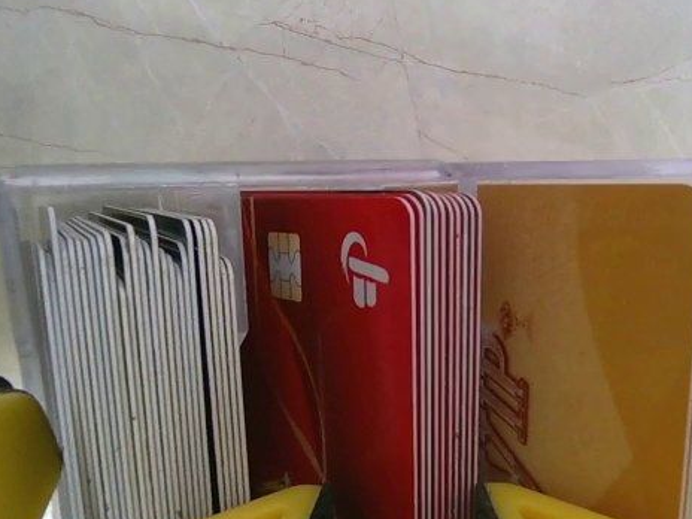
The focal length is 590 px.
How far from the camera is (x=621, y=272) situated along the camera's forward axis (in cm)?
7.1

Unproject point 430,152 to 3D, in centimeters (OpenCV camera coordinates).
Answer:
(2.0, -2.5, 13.8)

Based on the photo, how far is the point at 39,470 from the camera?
0.09 m

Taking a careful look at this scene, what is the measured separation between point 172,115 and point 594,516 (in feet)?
0.37

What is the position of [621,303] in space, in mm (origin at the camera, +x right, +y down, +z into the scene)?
(35, 6, 71)

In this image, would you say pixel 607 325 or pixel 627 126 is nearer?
pixel 607 325

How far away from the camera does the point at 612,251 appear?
72 millimetres

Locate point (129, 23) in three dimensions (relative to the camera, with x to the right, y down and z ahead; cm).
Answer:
(-4.5, -4.9, 12.8)

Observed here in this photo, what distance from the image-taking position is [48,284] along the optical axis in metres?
0.08

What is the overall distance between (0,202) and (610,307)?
0.403 ft

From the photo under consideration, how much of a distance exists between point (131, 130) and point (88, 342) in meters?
0.07

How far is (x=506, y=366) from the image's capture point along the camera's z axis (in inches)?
3.43

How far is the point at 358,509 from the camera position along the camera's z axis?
0.09m

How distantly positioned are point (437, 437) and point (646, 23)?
0.12 m

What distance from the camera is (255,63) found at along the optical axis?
0.13 meters

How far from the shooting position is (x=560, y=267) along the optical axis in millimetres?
78

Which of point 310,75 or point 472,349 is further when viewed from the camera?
point 310,75

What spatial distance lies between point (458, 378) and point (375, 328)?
0.044 ft

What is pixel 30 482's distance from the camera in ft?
0.29

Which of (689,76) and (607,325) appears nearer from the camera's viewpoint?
(607,325)
